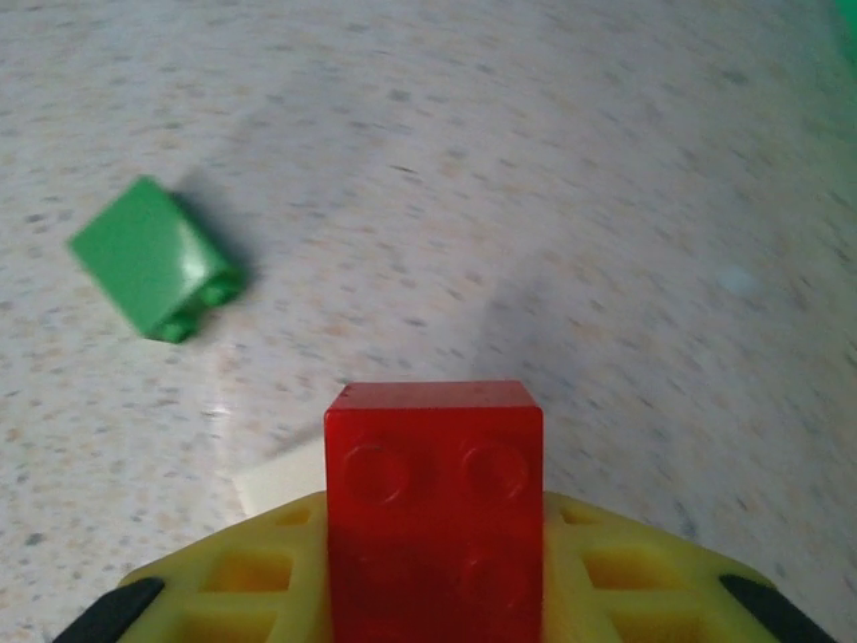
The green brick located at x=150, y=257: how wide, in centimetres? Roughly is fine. 4 centimetres
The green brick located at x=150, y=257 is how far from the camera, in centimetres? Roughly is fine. 15 centimetres
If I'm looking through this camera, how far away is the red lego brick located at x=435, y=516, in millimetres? 76 millimetres
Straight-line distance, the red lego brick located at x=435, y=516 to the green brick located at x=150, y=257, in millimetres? 119 millimetres
